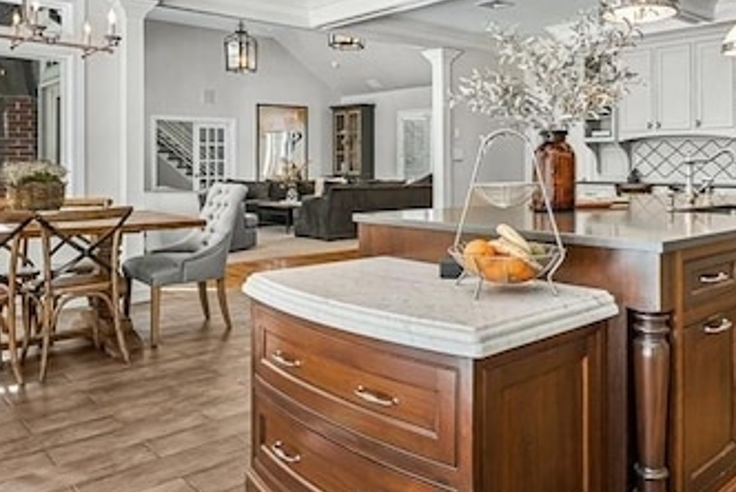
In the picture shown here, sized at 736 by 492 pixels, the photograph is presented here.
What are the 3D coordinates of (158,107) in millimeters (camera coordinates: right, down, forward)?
(-3216, -2197, 10882)

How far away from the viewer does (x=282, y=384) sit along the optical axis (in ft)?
6.61

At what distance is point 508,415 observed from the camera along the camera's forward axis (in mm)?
1585

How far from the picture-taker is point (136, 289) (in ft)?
19.6

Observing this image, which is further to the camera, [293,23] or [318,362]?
[293,23]

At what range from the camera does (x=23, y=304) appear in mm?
4353

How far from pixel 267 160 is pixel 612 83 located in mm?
10242

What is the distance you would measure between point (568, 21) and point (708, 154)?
2046 millimetres

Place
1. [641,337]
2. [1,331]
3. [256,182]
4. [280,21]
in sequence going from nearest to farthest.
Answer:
[641,337] → [1,331] → [280,21] → [256,182]

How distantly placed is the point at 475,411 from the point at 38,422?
2.45 meters

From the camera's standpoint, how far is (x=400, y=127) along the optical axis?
41.4 feet

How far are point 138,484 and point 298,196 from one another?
8742 millimetres

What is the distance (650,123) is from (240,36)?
16.3 ft

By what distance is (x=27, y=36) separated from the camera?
3998 mm

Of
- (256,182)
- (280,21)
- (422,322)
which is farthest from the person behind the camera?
(256,182)

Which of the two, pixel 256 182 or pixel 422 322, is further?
pixel 256 182

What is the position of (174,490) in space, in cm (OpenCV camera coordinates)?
(-65, 82, 256)

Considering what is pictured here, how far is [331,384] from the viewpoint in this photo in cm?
182

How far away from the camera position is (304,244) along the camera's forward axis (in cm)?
912

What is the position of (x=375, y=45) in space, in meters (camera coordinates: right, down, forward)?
(0.13, -3.21, 10.61)

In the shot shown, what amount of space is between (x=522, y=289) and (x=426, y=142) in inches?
424

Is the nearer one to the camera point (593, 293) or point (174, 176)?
point (593, 293)

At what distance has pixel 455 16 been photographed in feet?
22.9
